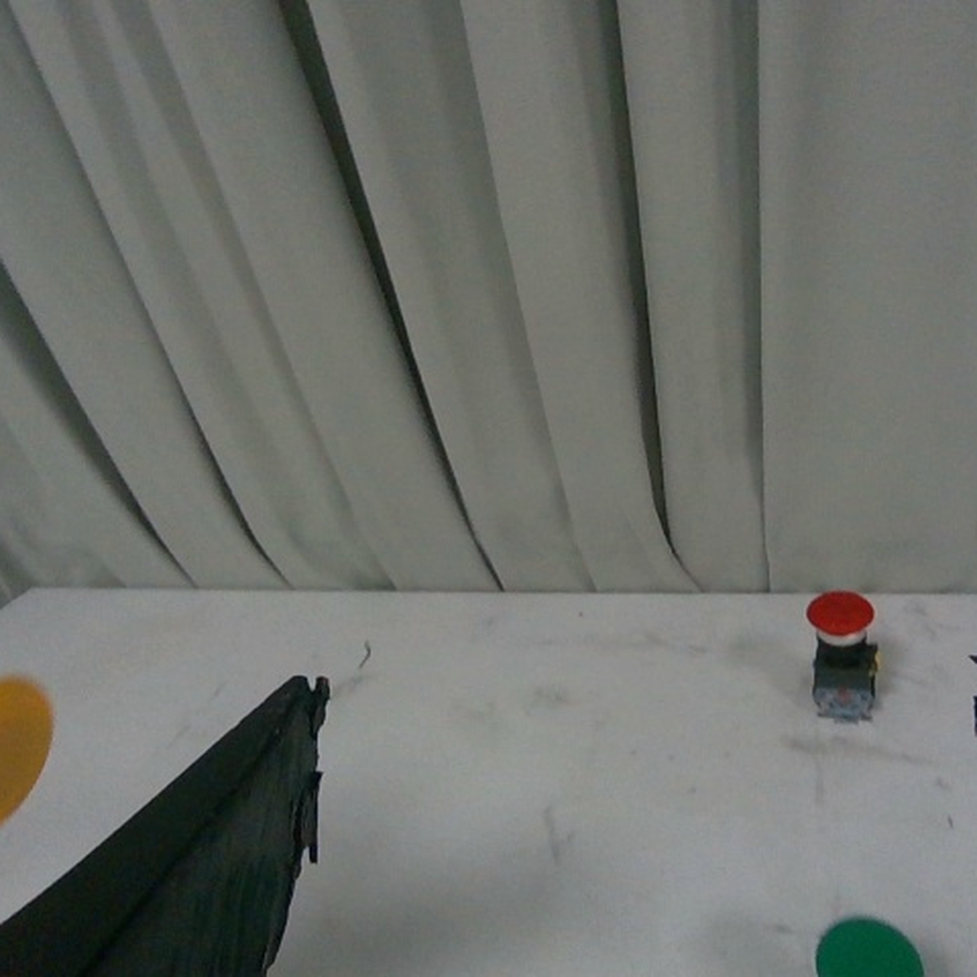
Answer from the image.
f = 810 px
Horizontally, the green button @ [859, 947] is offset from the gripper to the right.
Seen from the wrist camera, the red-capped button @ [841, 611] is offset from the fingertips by 16.1 cm right.
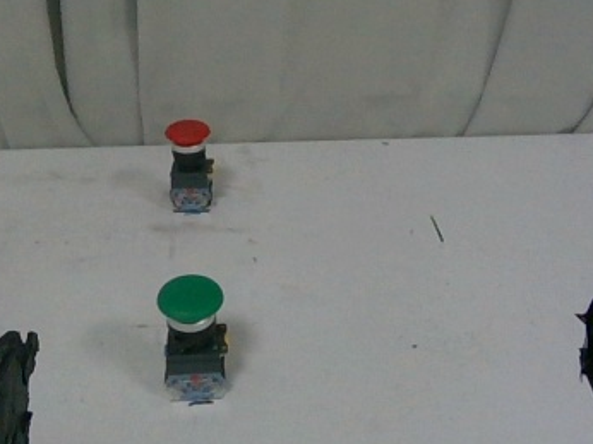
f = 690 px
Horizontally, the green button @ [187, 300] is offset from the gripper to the left.
